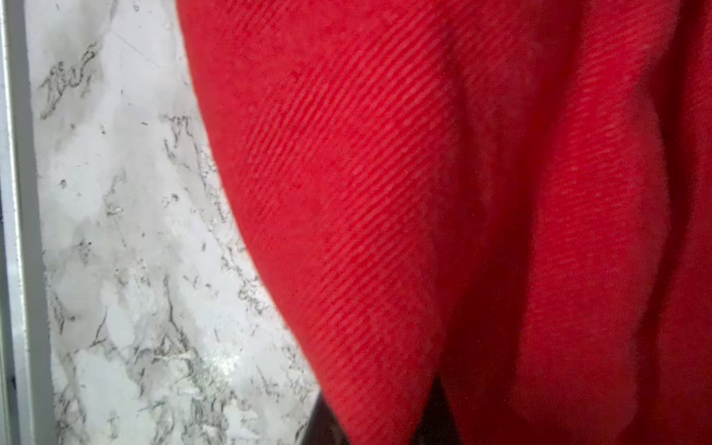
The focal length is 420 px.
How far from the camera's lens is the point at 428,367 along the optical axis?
0.065 meters

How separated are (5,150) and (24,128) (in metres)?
0.015

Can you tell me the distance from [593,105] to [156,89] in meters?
0.148

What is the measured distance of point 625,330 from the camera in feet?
0.313

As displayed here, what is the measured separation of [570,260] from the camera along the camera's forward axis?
0.296ft

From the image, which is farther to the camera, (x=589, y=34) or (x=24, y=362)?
(x=24, y=362)

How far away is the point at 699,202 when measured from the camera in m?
0.090

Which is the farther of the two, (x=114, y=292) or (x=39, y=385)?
(x=39, y=385)

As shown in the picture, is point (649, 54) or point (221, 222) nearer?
point (649, 54)

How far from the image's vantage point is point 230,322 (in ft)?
0.569

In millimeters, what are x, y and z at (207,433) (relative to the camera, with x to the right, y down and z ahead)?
(-61, 79, 190)

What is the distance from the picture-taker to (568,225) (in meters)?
0.087

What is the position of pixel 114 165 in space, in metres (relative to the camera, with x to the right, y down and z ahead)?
(-0.096, -0.023, 0.170)

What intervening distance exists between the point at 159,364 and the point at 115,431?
42 millimetres

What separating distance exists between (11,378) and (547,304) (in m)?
0.241

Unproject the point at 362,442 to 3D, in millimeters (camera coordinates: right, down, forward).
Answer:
(1, 29, 66)

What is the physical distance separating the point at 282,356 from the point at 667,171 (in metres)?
0.139

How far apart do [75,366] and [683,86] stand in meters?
0.243

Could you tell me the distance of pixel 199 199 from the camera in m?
0.163

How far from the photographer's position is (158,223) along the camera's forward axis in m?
0.171

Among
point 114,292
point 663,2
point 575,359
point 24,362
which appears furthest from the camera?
point 24,362

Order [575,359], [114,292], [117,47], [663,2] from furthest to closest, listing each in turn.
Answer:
[114,292]
[117,47]
[575,359]
[663,2]

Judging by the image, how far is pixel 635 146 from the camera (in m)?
0.078
